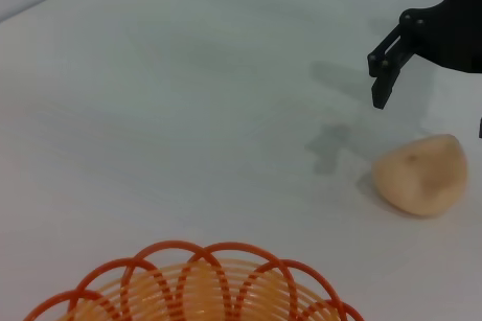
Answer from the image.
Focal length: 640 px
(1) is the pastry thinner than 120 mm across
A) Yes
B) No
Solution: A) Yes
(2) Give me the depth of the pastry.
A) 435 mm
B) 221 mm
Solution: A) 435 mm
